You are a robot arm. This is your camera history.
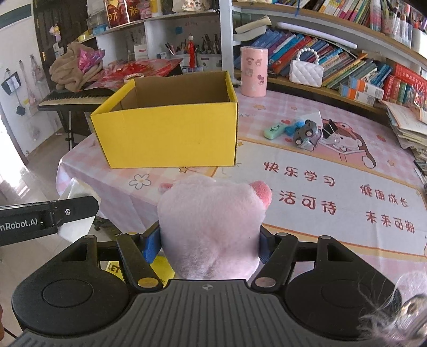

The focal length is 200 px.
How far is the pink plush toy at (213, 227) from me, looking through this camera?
The depth is 4.1 inches.

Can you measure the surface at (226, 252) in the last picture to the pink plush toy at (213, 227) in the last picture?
It comes to 0.6 inches.

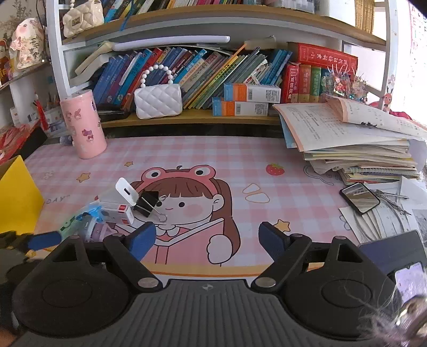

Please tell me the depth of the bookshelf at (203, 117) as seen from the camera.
It's roughly 19.7 inches from the lens.

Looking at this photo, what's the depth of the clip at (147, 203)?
It's 10.9 inches away.

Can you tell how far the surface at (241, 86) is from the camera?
Close to 17.8 inches.

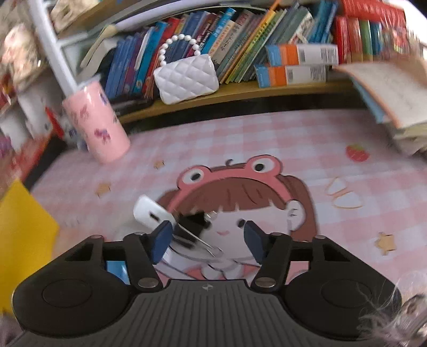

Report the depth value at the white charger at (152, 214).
Estimated at 7.2 inches.

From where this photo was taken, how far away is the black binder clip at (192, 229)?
The depth is 6.9 inches.

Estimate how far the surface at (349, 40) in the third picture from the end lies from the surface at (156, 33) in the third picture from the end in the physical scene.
The distance is about 35.0 inches.

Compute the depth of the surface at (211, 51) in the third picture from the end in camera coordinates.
Its depth is about 31.8 inches.

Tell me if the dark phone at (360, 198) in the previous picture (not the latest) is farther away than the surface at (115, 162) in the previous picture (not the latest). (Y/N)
N

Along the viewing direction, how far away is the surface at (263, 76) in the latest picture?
The surface at (263, 76) in the latest picture sits about 13.4 inches away.

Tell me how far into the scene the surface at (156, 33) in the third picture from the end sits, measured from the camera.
Looks like 30.8 inches.

